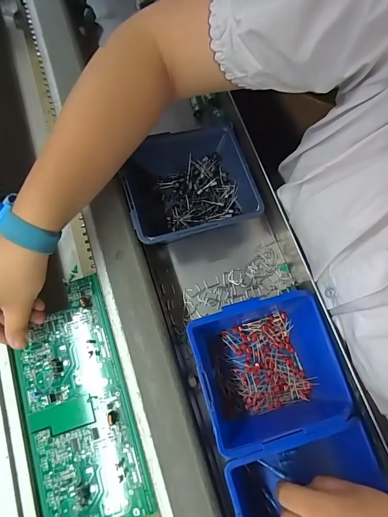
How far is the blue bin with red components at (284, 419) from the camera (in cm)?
32.3
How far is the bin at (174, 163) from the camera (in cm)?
37.5
